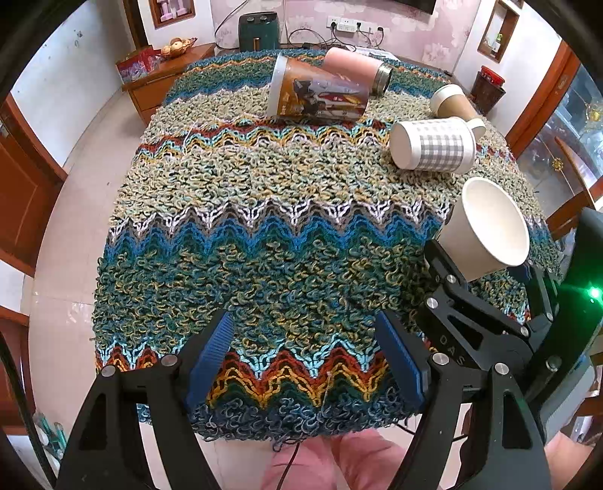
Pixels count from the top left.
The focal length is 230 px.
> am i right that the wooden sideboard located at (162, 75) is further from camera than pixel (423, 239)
Yes
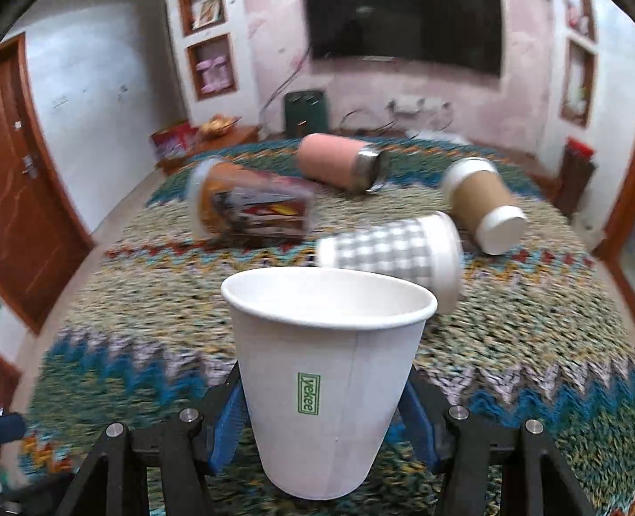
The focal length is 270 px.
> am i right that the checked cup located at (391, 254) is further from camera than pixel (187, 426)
Yes
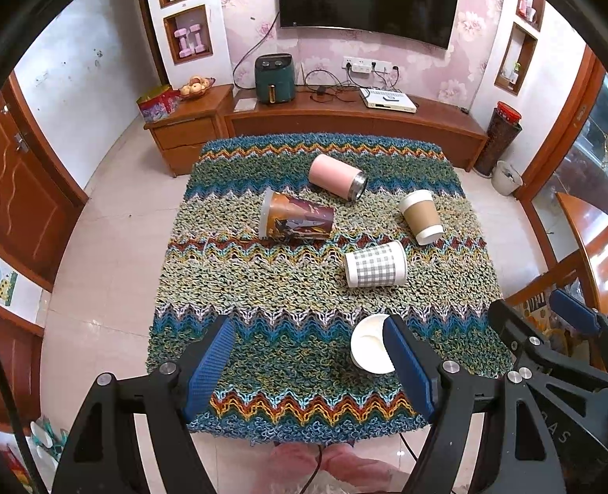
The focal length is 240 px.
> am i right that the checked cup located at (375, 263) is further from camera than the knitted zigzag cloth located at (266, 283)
No
